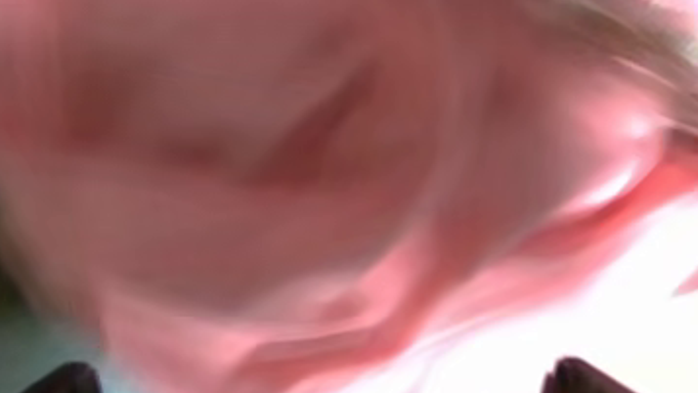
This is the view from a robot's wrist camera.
(1) How far does the spot at pixel (100, 12) lie from the point of view of this shot, in centimetres? Write numbers in words.
Solution: Ten centimetres
(2) Give the depth of the spot at pixel (53, 208) relative to the camera. [centimetres] Write numbers in words.
Solution: Eleven centimetres
(3) From where this photo was taken, how far away is the spot at pixel (231, 79), in centimetres? Write numbers in words.
Solution: Eleven centimetres
(4) In this picture, how far from the camera is the spot at pixel (45, 321), in centimetres? Write numbers in words.
Solution: Eleven centimetres
(5) depth from camera for the spot at pixel (153, 34)
[centimetres] Write numbers in words.
Solution: Ten centimetres
